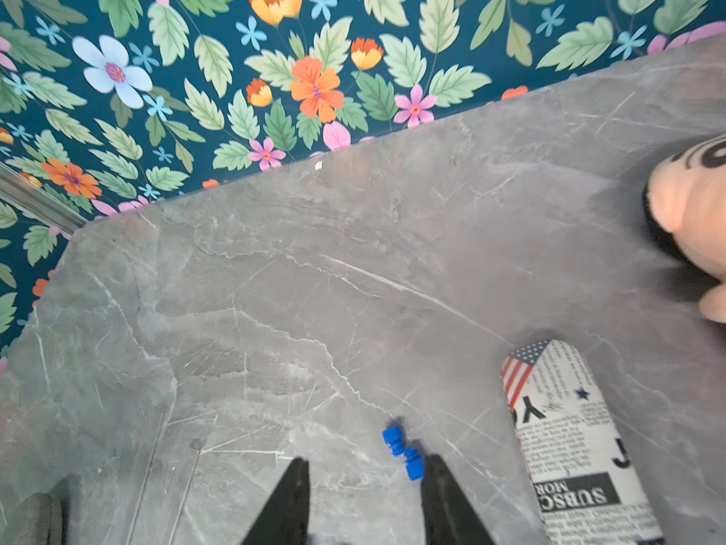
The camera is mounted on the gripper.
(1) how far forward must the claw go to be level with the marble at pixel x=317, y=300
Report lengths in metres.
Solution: 0.270
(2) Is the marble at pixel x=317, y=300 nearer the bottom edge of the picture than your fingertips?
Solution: no
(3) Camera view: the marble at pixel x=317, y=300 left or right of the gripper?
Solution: left
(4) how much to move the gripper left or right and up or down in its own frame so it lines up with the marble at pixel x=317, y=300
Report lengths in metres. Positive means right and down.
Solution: -0.047, 0.096
